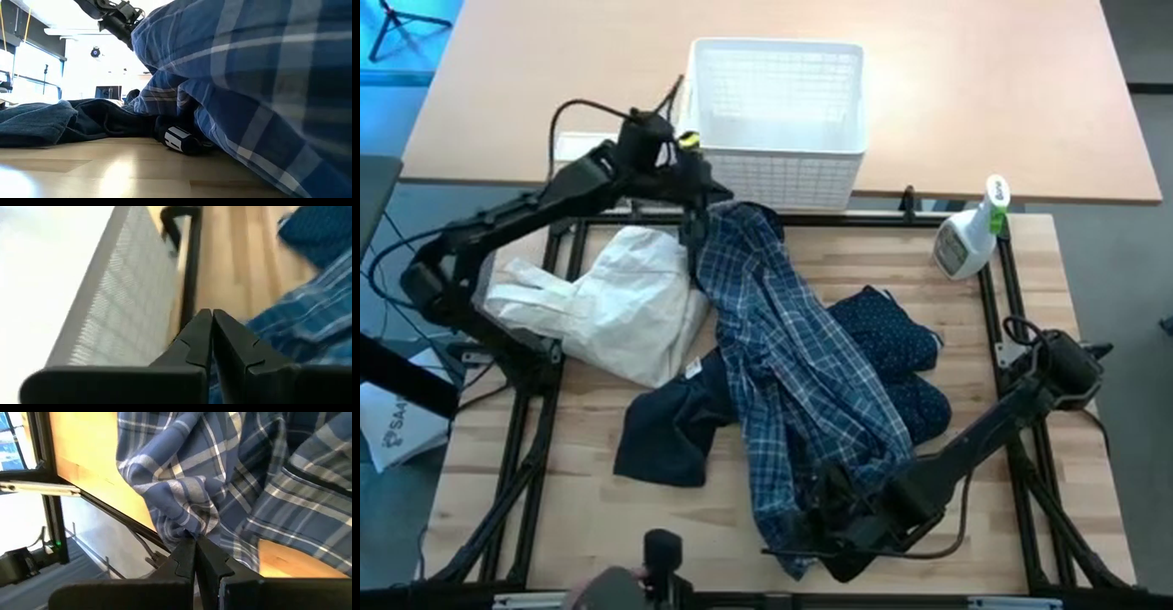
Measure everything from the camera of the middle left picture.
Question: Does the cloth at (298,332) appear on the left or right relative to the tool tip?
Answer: Right.

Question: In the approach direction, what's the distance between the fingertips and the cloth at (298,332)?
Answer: 13.7 cm.

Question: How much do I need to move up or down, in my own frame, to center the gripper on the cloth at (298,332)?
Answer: Down by 9.3 cm.

